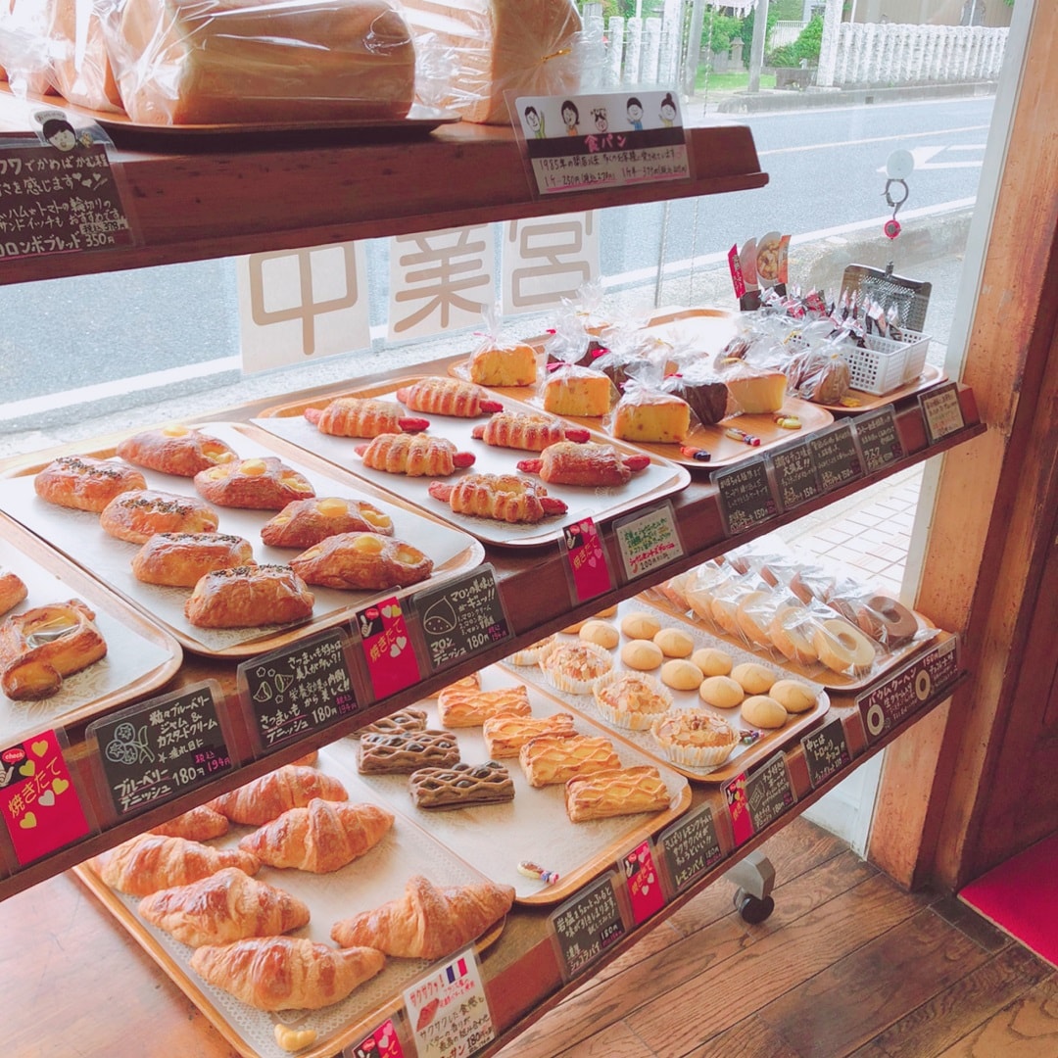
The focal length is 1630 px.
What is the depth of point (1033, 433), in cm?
186.1
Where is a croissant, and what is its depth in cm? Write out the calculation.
Location: (286, 970)
Opposite edges: (190, 966), (377, 973)
Span in pixels = sqrt((377 - 190)**2 + (973 - 966)**2) = 187 px
Actual span ~ 15.1 cm
Distance from the camera = focal length * actual span / span in pixels = 1630 * 15.1 / 187 = 131.6 cm
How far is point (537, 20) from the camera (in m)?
1.270
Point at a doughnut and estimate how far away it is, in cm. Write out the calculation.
Location: (842, 646)
Opposite edges: (815, 627), (870, 665)
Span in pixels = sqrt((870 - 815)**2 + (665 - 627)**2) = 67 px
Actual span ~ 7.6 cm
Distance from the camera = focal length * actual span / span in pixels = 1630 * 7.6 / 67 = 184.9 cm
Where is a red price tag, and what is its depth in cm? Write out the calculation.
Location: (387, 648)
Opposite edges: (378, 603), (396, 692)
Span in pixels = sqrt((396 - 378)**2 + (692 - 603)**2) = 91 px
Actual span ~ 6.9 cm
Distance from the camera = focal length * actual span / span in pixels = 1630 * 6.9 / 91 = 123.6 cm
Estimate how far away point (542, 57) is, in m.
1.288
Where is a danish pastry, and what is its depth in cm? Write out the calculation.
Location: (361, 562)
Opposite edges: (290, 562), (433, 563)
Span in pixels = sqrt((433 - 290)**2 + (563 - 562)**2) = 143 px
Actual span ~ 11.4 cm
Distance from the camera = focal length * actual span / span in pixels = 1630 * 11.4 / 143 = 129.9 cm
